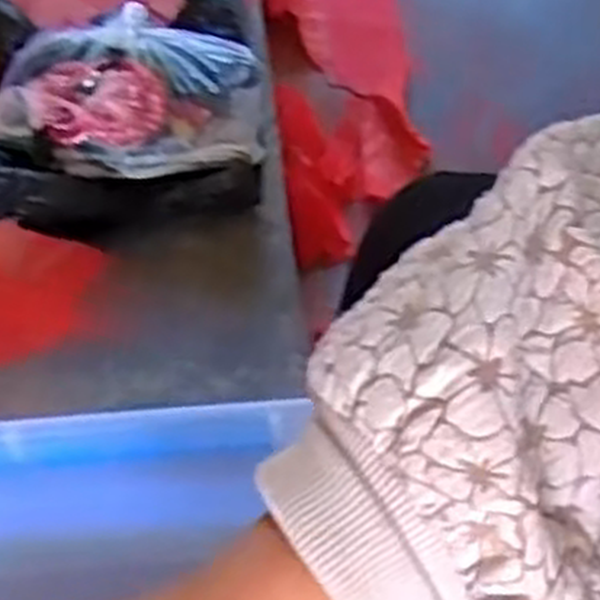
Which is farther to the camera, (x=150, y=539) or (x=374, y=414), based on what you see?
(x=150, y=539)

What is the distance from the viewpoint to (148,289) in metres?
0.664

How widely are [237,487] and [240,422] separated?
5.4cm

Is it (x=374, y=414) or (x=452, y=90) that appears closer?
(x=374, y=414)

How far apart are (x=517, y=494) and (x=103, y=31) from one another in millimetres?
541

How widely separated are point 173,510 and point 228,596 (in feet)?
0.960

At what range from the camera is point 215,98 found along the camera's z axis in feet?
2.267

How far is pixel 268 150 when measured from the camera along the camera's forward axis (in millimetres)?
711

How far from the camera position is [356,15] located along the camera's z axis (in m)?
1.026

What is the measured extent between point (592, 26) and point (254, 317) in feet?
1.824

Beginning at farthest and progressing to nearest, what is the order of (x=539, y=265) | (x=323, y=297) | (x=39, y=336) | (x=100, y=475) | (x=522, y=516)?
(x=323, y=297) → (x=39, y=336) → (x=100, y=475) → (x=539, y=265) → (x=522, y=516)

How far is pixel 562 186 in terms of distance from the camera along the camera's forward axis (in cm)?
27.8

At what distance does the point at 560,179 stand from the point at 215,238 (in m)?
0.409

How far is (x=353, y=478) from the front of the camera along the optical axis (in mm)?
266

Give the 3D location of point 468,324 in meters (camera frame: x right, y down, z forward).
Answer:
(0.041, 0.006, 0.257)

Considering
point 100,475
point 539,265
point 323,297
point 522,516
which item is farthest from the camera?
point 323,297

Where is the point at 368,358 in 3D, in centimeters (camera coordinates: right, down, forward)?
(1.8, 1.5, 27.2)

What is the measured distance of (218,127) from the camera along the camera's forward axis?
701 millimetres

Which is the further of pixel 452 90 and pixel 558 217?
pixel 452 90

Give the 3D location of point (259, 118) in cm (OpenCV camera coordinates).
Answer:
(-2.6, -12.1, 70.8)

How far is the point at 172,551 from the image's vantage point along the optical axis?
57.2cm

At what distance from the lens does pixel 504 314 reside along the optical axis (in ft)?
0.847

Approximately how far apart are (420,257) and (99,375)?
0.378 metres
